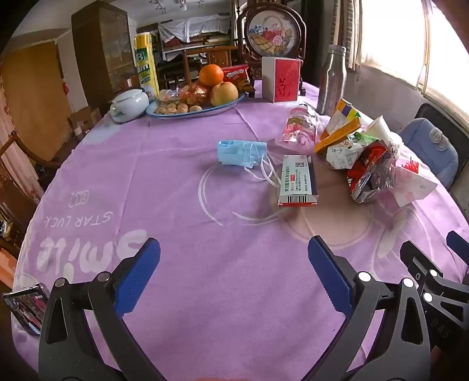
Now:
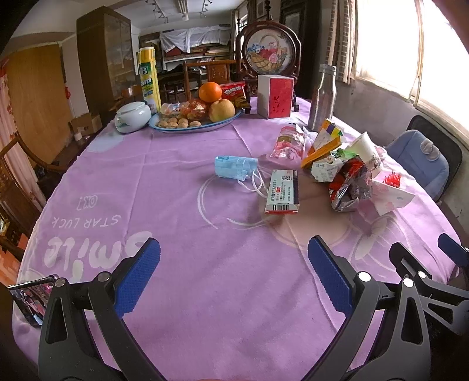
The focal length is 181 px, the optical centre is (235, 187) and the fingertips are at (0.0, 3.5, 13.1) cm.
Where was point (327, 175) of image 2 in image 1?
[346, 161]
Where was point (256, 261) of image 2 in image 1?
[268, 264]
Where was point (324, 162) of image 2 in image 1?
[341, 146]
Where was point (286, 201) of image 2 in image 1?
[303, 191]
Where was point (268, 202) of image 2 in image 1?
[281, 193]
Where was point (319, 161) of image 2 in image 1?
[335, 146]
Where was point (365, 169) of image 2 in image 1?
[388, 155]
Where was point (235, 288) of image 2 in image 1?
[243, 296]
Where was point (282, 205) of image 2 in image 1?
[299, 196]
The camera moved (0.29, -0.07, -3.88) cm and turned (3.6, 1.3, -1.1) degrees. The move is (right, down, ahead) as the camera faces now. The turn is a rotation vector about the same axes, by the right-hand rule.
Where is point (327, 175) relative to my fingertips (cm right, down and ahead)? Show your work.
In image 1: (346, 161)
Lens distortion: too large to triangulate
Depth ≈ 26.5 cm
Right of the camera ≈ 15.0 cm
Down from the camera ≈ -2.0 cm
From the fingertips = (right, down, depth) − fingertips = (15.0, -2.0, 26.5) − (0.0, 3.5, 13.1) = (15.0, -5.5, 13.4) cm
Between the fingers? no
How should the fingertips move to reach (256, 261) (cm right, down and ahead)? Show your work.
In image 1: (268, 264)
Lens distortion: small
With the camera's turn undone = (268, 264) rotated by (-3.6, -1.3, 1.1) degrees = (263, 278)
Shift in y = 278 − 261 = 17 px
Pixels from centre = 278 − 187 = 91 px
Depth = (focal length × move down − pixels from centre × move ahead) / shift = (181 × (-0.07) − 91 × (-3.88)) / 17 = (-12.67 − (-353.08)) / 17 = 340.41 / 17 = 20.0 cm
Right of the camera ≈ 2.5 cm
Down from the camera ≈ 8.8 cm
From the fingertips = (right, down, depth) − fingertips = (2.5, 8.8, 20.0) − (0.0, 3.5, 13.1) = (2.5, 5.3, 6.9) cm
Between the fingers? no
